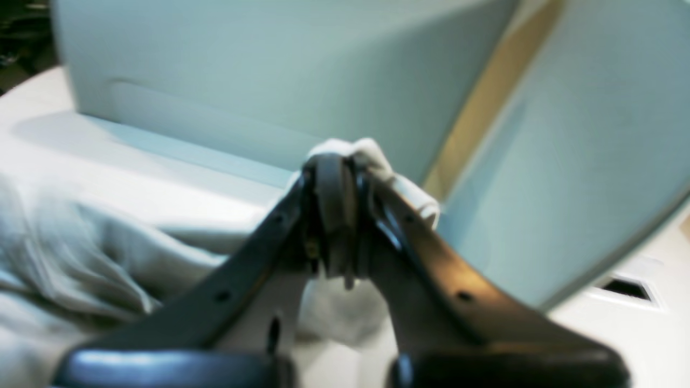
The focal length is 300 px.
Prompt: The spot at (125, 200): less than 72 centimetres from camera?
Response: yes

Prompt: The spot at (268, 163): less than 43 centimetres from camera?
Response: no

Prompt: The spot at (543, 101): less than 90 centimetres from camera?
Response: yes

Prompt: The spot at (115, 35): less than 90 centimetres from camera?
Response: yes

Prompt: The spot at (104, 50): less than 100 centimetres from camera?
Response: yes

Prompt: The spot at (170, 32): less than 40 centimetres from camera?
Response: no

